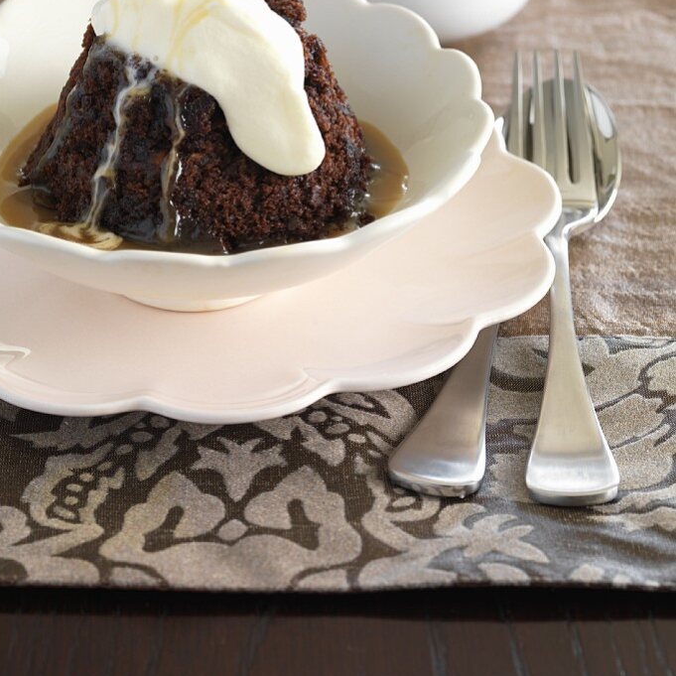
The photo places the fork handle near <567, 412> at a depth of 448 mm.
